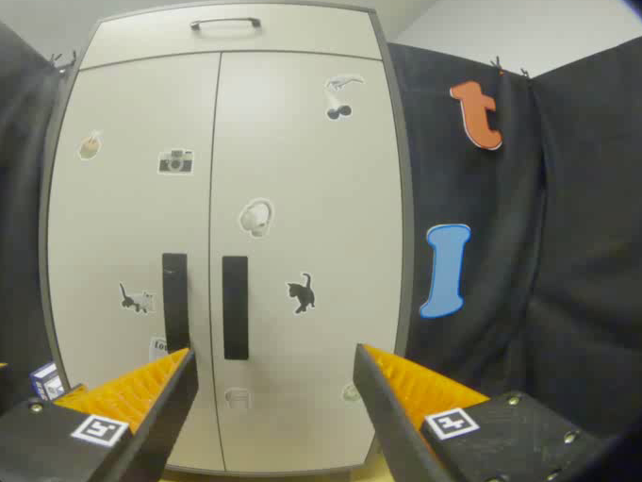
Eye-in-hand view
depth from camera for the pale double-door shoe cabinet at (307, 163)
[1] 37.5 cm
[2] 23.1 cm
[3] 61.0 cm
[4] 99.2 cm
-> [1] 37.5 cm
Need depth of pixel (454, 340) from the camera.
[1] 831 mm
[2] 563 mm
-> [1] 831 mm
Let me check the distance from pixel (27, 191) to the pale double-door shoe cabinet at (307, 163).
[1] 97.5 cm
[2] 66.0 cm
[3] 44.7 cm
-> [2] 66.0 cm
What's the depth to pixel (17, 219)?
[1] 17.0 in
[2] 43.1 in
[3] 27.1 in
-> [1] 17.0 in
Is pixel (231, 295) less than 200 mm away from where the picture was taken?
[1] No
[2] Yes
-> [1] No
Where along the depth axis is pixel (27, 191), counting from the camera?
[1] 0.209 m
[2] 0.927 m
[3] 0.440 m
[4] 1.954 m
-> [3] 0.440 m
